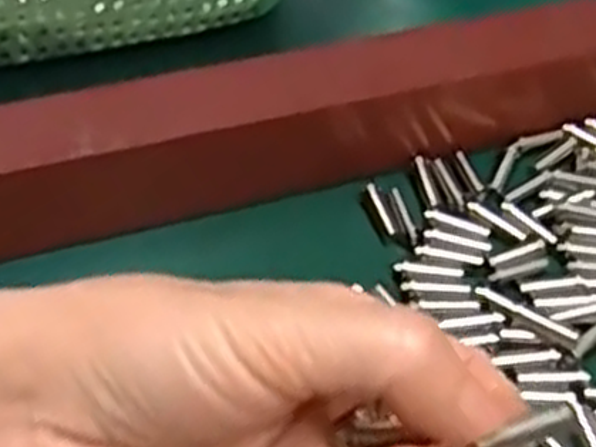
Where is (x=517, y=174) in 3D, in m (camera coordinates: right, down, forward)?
(0.073, -0.016, 0.355)

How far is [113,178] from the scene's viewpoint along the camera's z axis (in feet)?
1.01

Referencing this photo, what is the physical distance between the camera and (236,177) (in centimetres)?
32.9

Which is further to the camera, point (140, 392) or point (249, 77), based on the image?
point (249, 77)

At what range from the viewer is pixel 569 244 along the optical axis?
1.091 feet

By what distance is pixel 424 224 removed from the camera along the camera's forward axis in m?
0.34

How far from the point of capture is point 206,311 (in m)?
0.21

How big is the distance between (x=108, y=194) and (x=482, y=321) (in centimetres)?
11.5

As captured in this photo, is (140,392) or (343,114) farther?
(343,114)

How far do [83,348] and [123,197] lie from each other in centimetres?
11.0

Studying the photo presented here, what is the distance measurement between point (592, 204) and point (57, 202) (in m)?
0.17

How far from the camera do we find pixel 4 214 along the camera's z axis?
0.30 m

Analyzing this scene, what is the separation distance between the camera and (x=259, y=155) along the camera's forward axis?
32.5 cm

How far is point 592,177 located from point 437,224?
0.192 feet

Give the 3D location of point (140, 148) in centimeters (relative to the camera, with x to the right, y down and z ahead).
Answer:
(-4.4, -2.1, 30.2)

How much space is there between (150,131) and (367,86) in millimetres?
69

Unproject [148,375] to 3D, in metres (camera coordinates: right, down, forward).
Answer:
(-0.028, 0.029, 0.204)

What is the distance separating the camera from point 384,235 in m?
0.33

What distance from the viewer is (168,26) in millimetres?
367

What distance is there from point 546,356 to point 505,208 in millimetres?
56
